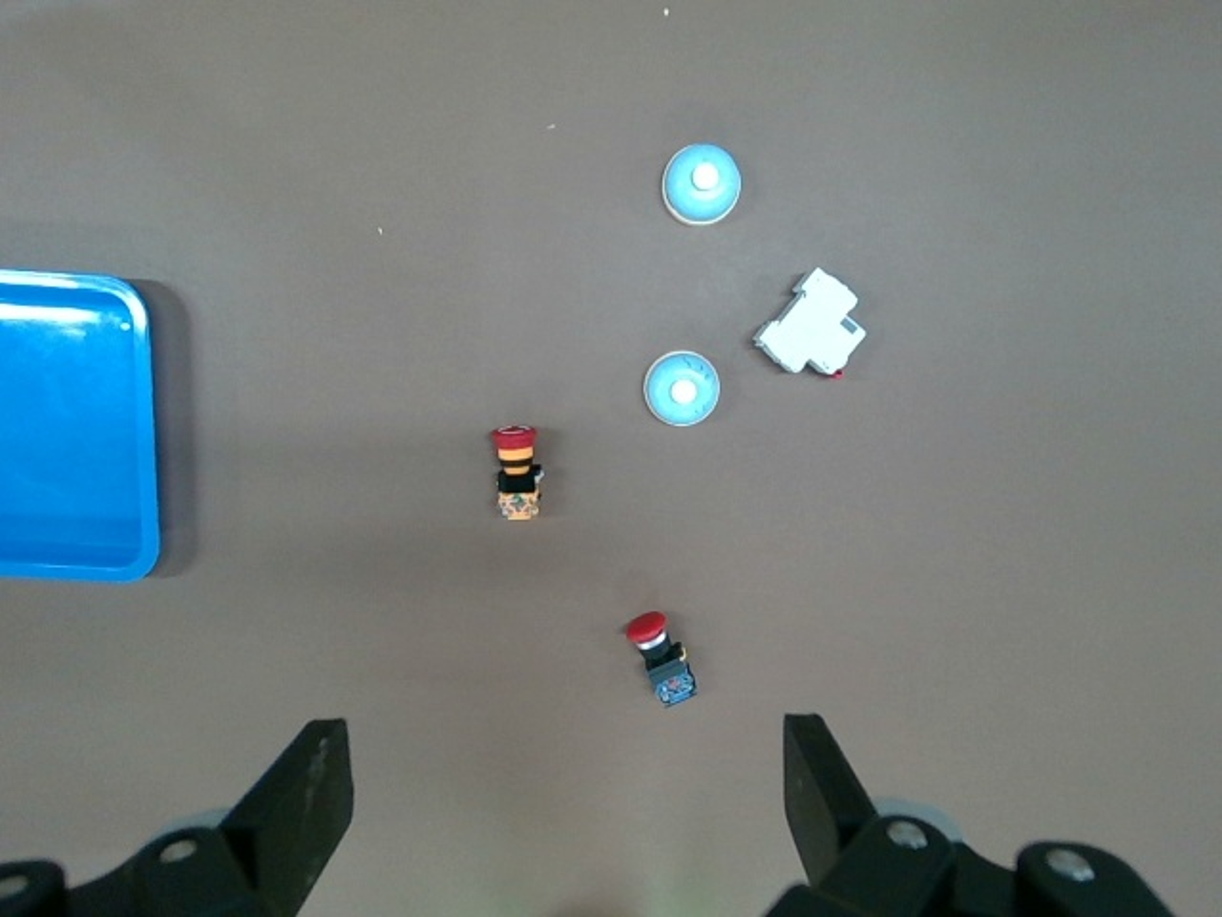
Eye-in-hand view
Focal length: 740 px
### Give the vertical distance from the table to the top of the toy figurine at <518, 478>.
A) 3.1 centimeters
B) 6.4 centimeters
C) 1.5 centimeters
A) 3.1 centimeters

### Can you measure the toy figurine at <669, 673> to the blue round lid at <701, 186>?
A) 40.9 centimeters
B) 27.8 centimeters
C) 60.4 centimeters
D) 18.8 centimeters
A) 40.9 centimeters

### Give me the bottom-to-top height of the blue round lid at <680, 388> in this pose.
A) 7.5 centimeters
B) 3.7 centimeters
B) 3.7 centimeters

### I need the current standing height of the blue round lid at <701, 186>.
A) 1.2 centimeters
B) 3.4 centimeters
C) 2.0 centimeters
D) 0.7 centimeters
B) 3.4 centimeters

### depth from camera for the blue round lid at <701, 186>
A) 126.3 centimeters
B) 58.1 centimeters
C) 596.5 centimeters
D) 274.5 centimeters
B) 58.1 centimeters

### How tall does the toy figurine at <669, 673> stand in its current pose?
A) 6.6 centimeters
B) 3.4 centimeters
B) 3.4 centimeters

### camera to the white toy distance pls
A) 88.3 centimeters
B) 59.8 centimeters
B) 59.8 centimeters

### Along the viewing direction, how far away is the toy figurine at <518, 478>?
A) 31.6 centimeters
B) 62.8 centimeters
B) 62.8 centimeters

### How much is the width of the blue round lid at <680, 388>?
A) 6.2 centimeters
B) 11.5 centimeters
A) 6.2 centimeters

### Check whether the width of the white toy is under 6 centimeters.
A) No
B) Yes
A) No

